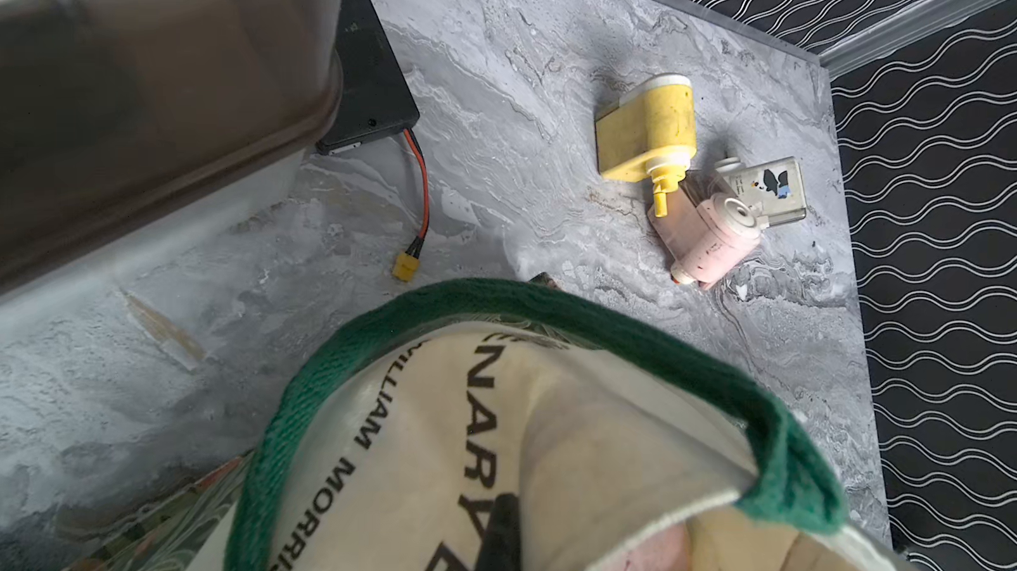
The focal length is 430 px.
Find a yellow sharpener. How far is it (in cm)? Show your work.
Position in the image: (644, 128)
Edges: (597, 150), (695, 142)
Size in the image = √((695 - 597)² + (150 - 142)²) = 98 px
True size ≈ 8.7 cm
Distance from the camera = focal length · true size / size in the image = 430 · 8.7 / 98 = 38.2 cm
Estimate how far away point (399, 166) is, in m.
0.301
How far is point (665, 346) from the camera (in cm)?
10.4
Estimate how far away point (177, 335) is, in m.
0.229
